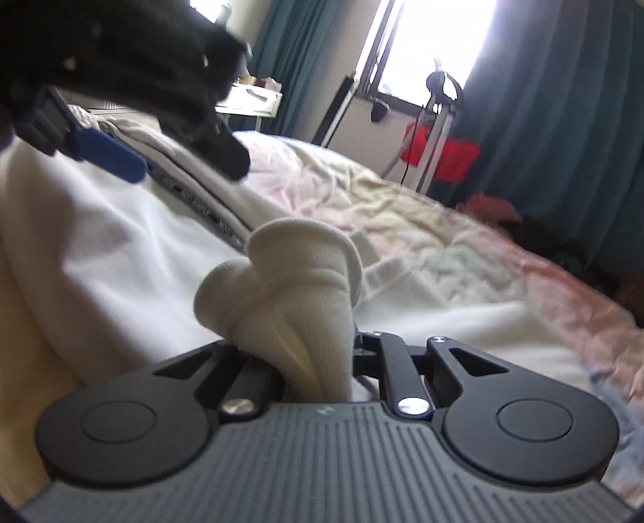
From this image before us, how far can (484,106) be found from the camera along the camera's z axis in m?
1.32

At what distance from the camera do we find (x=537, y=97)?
1173mm

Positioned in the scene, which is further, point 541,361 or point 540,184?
point 540,184

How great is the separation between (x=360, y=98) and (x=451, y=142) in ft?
2.86

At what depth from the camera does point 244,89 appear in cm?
143.6

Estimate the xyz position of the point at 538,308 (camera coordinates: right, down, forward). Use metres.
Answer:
(0.343, 0.092, 0.394)

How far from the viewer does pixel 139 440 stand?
40 mm

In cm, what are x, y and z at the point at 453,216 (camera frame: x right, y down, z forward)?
(27.6, -8.0, 61.3)

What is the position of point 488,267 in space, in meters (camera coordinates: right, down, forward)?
(0.274, 0.025, 0.460)

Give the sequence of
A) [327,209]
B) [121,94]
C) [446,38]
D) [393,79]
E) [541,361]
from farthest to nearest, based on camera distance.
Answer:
1. [393,79]
2. [446,38]
3. [327,209]
4. [541,361]
5. [121,94]

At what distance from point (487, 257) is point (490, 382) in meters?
0.49

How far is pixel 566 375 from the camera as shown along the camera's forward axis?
0.572 feet

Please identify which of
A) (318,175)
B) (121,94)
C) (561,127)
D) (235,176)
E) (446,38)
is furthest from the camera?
(446,38)

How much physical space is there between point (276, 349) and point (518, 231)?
55.21 inches

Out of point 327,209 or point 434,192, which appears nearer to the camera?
point 327,209

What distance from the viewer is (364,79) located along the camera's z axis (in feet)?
5.72

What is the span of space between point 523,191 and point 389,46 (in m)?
1.24

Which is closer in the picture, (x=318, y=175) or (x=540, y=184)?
(x=318, y=175)

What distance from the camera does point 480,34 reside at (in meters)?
1.27

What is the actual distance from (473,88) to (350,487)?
1.77m

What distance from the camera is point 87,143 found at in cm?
14.1

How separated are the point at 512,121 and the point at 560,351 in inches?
61.27

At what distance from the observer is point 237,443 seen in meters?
0.04
